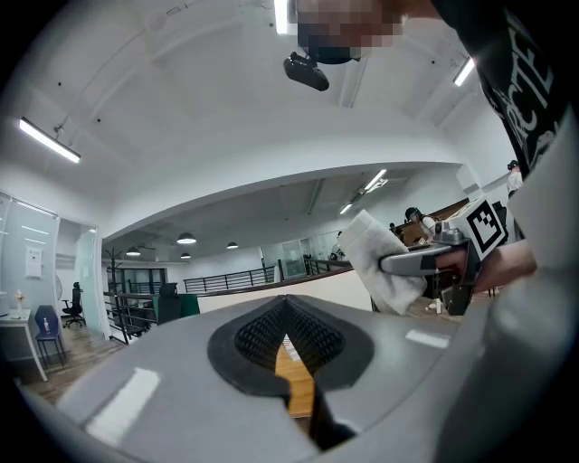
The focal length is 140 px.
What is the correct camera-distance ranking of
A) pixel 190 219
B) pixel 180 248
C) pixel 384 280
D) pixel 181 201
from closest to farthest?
pixel 384 280 < pixel 181 201 < pixel 190 219 < pixel 180 248

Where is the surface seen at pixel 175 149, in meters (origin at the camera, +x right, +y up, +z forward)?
(-1.814, 1.297, 1.573)

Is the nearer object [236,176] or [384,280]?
[384,280]

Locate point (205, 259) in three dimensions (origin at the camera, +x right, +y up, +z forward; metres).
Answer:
(-4.217, -1.370, 6.121)

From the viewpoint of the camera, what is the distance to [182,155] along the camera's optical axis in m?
1.546

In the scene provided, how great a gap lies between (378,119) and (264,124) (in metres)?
1.857

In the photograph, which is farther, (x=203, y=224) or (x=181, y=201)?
(x=203, y=224)

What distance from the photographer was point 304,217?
5630 mm

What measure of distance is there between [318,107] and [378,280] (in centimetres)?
252.1

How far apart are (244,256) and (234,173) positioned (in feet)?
17.472

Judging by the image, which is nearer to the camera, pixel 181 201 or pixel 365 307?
pixel 365 307

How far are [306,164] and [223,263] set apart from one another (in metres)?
6.253

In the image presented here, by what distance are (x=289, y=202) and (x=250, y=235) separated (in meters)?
2.397

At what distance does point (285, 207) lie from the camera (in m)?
4.695

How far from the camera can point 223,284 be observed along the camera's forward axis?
20.230ft

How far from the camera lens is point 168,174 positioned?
4.918ft

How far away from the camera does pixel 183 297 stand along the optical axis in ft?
4.032

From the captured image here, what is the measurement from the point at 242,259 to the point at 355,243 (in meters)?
6.590

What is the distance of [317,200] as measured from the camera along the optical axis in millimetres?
4646

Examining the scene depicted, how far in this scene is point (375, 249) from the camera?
0.631 ft

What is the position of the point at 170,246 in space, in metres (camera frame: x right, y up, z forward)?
(-5.309, -0.653, 4.899)

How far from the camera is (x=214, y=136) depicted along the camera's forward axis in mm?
1584

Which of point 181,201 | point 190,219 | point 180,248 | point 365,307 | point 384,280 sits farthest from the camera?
point 180,248
